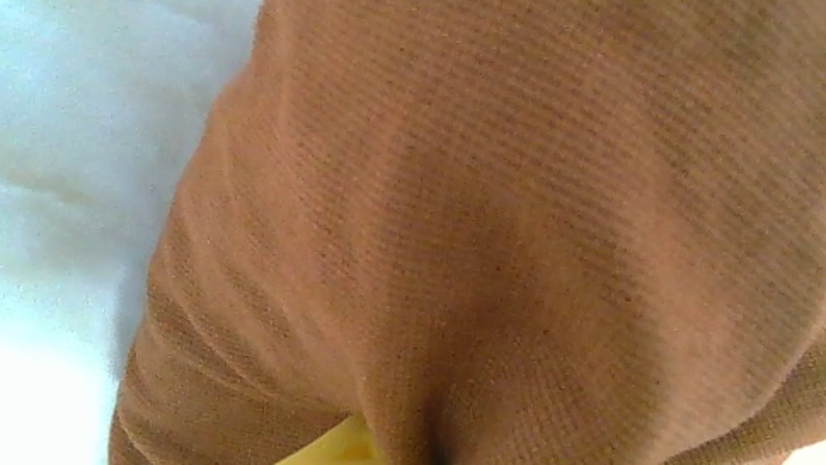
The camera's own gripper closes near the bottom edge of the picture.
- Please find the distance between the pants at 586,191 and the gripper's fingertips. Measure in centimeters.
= 5.5
